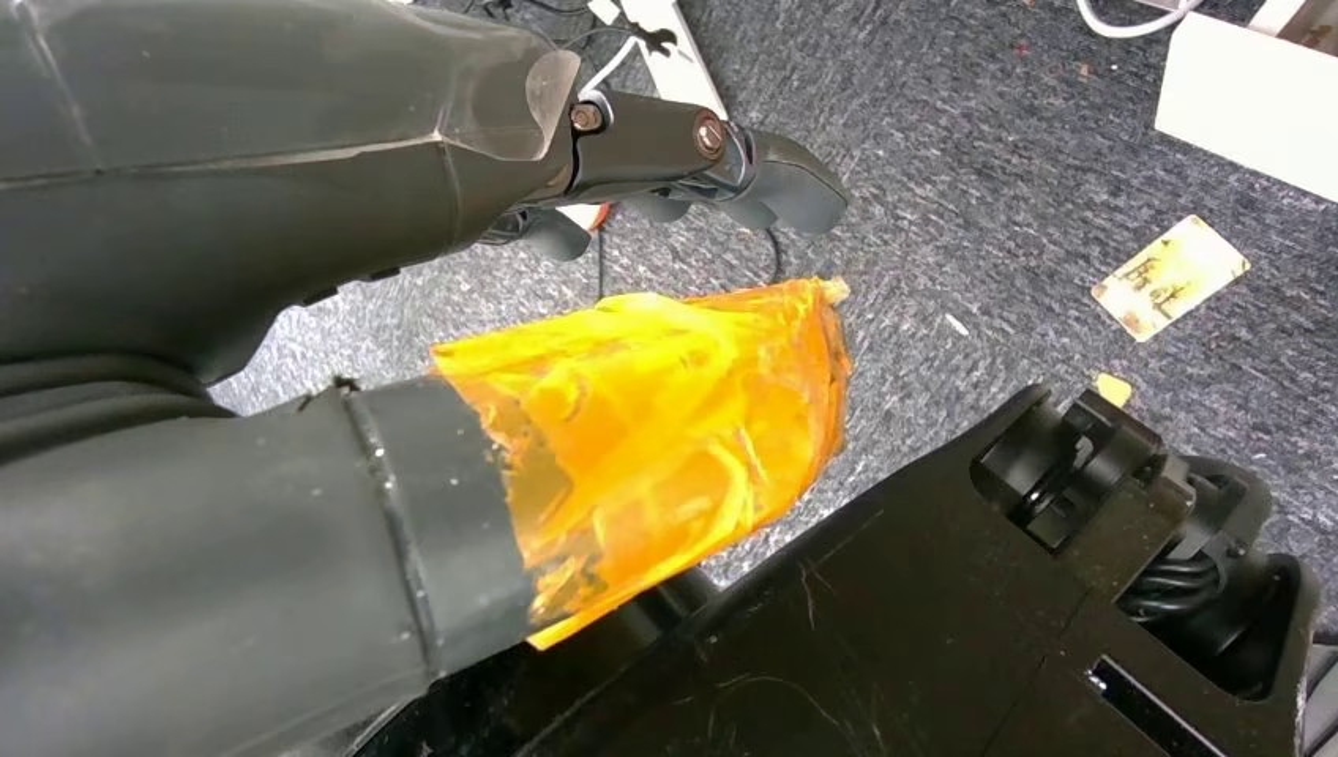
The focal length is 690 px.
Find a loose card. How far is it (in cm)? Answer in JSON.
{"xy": [1169, 276], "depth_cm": 46.9}
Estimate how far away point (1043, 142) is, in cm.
51.7
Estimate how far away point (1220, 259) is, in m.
0.454
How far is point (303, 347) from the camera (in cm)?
109.4
